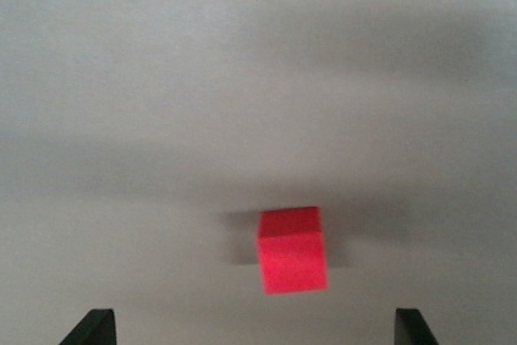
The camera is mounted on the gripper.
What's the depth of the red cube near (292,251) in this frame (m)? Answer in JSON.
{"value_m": 0.24}
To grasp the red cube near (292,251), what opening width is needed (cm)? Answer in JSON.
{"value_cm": 3}
